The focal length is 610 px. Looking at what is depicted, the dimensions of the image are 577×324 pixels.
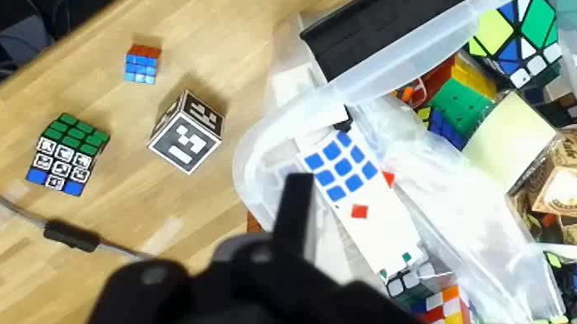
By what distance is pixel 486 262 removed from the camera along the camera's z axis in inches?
21.97

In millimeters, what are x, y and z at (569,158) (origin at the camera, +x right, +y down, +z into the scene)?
(257, -3, 531)

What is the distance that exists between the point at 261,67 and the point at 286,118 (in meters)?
0.265

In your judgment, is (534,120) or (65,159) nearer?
(534,120)

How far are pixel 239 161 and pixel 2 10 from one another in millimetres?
1116

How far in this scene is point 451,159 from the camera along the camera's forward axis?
501 millimetres

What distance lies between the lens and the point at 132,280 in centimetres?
11.0

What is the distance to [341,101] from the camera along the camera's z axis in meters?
0.427

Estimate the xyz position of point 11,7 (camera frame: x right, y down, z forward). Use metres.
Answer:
(-0.566, -0.321, 1.329)

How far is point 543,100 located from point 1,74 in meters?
1.150

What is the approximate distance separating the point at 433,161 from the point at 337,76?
130 millimetres

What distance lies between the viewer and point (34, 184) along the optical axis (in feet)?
2.422

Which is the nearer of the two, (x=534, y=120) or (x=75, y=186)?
(x=534, y=120)

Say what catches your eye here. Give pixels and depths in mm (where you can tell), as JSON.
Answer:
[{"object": "clear plastic bin", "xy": [420, 41]}, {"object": "cube", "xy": [188, 131], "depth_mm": 635}]

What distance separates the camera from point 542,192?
21.42 inches

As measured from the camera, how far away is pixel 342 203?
0.552 meters

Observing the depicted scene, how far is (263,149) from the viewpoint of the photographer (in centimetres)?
41.9

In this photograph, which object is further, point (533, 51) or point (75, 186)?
point (75, 186)
